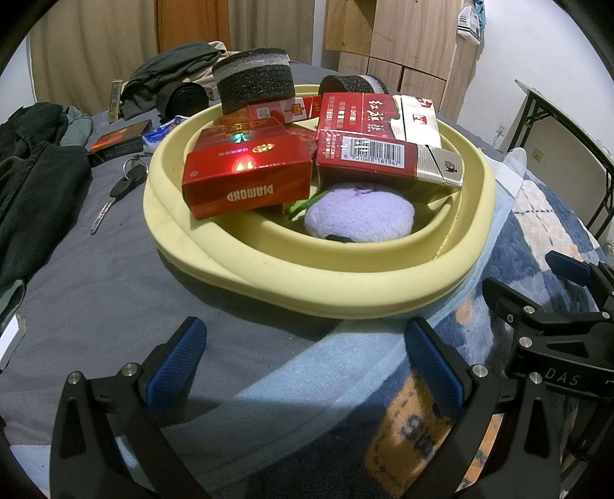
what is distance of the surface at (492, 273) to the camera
0.117 m

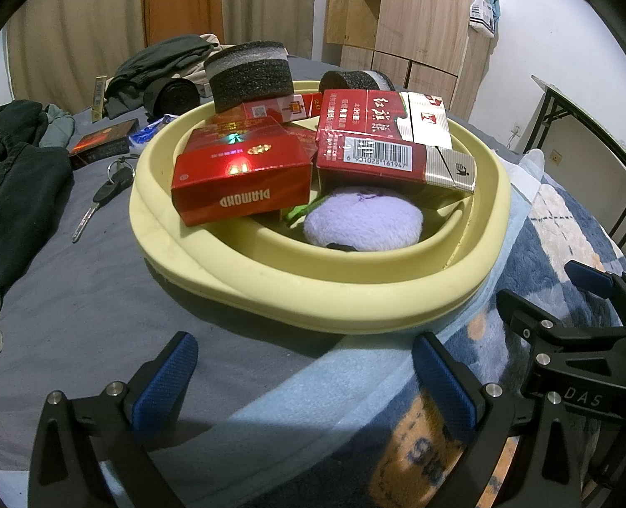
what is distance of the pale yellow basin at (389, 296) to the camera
0.075 m

